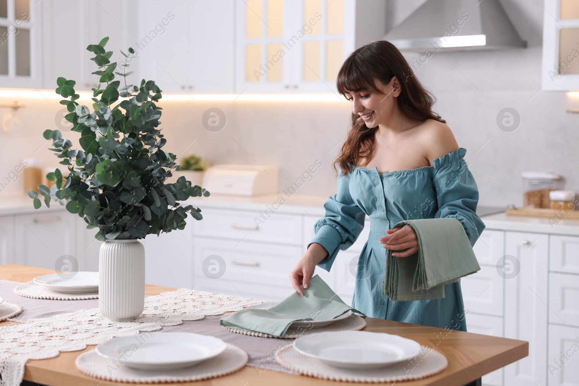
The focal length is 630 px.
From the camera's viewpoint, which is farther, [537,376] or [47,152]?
[47,152]

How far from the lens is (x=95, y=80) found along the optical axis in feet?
12.7

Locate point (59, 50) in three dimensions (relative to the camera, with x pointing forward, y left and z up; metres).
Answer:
(3.68, 1.34, 0.83)

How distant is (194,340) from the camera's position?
1154mm

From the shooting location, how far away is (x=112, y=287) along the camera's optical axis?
137 centimetres

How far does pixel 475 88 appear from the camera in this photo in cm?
335

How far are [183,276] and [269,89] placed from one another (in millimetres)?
1214

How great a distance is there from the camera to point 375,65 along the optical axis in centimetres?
163

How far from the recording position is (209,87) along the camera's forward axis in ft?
12.7

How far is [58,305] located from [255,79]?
240 cm

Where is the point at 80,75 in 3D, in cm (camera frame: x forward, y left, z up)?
(381, 125, 71)

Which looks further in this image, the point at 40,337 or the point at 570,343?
the point at 570,343

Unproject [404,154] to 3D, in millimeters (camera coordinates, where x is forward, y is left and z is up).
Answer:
(1714, -311, 103)

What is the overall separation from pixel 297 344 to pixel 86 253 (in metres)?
2.98

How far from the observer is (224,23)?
12.5 feet

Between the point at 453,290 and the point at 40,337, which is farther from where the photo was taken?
the point at 453,290

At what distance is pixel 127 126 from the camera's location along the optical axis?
4.46 ft

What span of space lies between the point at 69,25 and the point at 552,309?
3.01m

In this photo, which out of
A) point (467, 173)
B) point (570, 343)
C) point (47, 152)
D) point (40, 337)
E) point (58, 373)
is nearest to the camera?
point (58, 373)

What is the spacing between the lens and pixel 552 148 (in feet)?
10.4

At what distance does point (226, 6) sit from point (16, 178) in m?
1.63

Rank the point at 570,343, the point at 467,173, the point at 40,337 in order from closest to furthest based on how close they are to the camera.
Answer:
the point at 40,337
the point at 467,173
the point at 570,343

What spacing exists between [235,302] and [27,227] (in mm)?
2234
